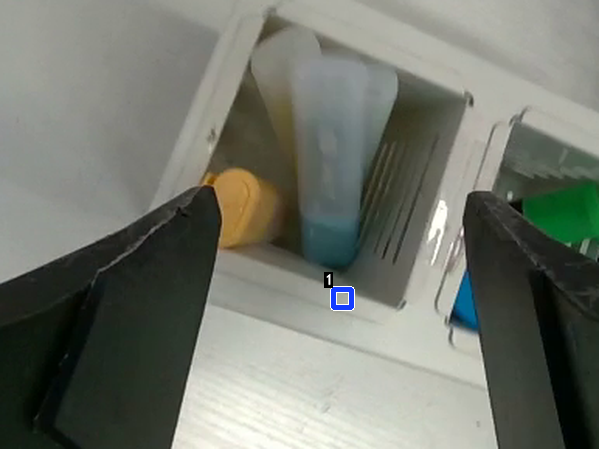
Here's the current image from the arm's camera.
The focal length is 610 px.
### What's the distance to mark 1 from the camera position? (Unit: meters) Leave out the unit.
0.193

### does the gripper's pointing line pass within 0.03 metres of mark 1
No.

